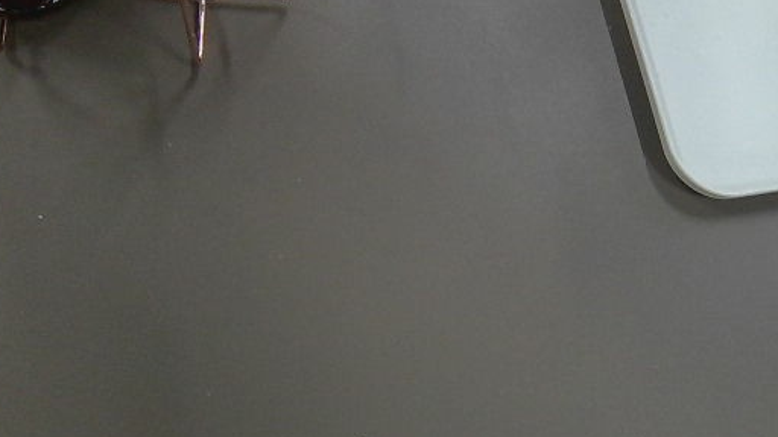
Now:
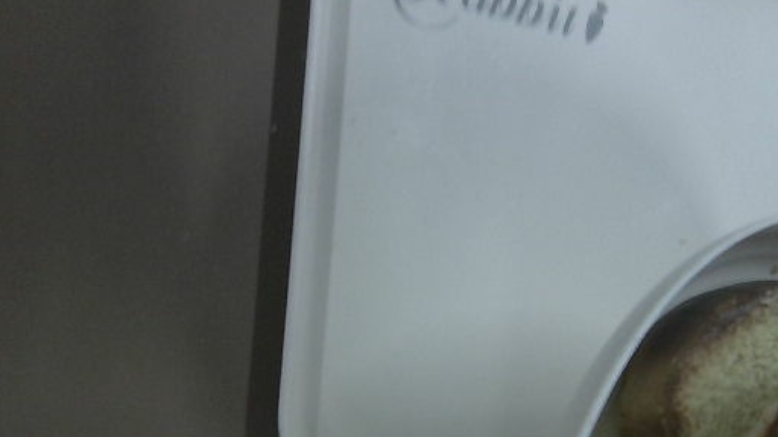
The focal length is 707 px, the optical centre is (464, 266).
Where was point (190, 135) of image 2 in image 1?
[578, 40]
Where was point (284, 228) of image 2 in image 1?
[634, 74]
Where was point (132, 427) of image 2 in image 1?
[601, 178]
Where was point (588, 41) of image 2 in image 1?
out of view
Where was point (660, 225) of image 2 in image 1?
out of view
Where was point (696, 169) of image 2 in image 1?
out of view
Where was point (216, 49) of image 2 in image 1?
out of view
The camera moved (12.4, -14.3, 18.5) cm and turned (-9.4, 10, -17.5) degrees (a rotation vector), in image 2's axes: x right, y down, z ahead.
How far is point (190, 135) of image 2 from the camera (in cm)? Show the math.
Same point in image 1: (578, 40)
Lens distortion: small
Corrected for the turn = (578, 40) rotated by (9.4, -10, 17.5) degrees = (542, -59)
Parallax in x = 542 − 190 = 352 px
Pixels from centre = 542 − 464 = 78 px
Depth = (focal length × move right − pixels from centre × move ahead) ÷ parallax = (707 × 12.4 − 78 × 18.5) ÷ 352 = (8766.8 − 1443) ÷ 352 = 7323.8 ÷ 352 = 20.8 cm
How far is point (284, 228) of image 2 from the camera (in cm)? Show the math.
Same point in image 1: (634, 74)
Lens distortion: small
Corrected for the turn = (634, 74) rotated by (9.4, -10, 17.5) degrees = (583, -3)
Parallax in x = 583 − 284 = 299 px
Pixels from centre = 583 − 464 = 119 px
Depth = (focal length × move right − pixels from centre × move ahead) ÷ parallax = (707 × 12.4 − 119 × 18.5) ÷ 299 = (8766.8 − 2201.5) ÷ 299 = 6565.3 ÷ 299 = 22.0 cm
